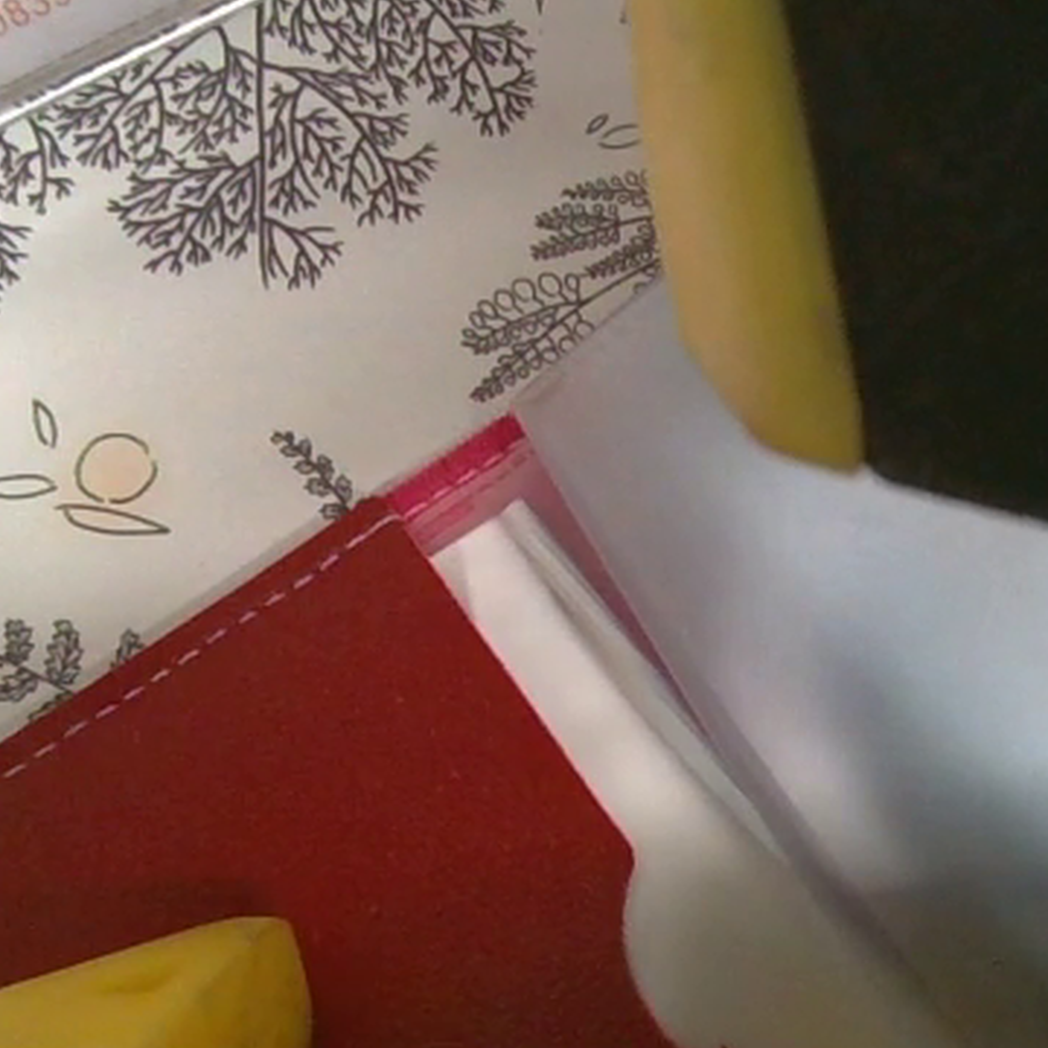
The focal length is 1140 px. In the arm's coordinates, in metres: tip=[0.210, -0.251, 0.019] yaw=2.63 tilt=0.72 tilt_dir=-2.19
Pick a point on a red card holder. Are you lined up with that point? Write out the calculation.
Red card holder: pixel (321, 755)
Going straight down, the gripper lands at: (681, 961)
Error right in the picture: about -0.032 m
Error up in the picture: about 0.019 m
Picture right, in the arm's axes = (cos(yaw), sin(yaw)) = (cos(2.63), sin(2.63)) = (-0.872, 0.490)
Picture up, in the arm's axes = (-sin(yaw), cos(yaw)) = (-0.490, -0.872)
Move = error right * picture right + error up * picture up = -0.032 * (-0.872, 0.490) + 0.019 * (-0.490, -0.872) = (0.019, -0.032) m
Goal = tip + move = (0.210, -0.251) + (0.019, -0.032) = (0.229, -0.283) m
Length of the move = sqrt(0.019^2 + (-0.032)^2) = 0.037 m
Lined up (within 0.02 m)? 0.037 >= 0.02, so no
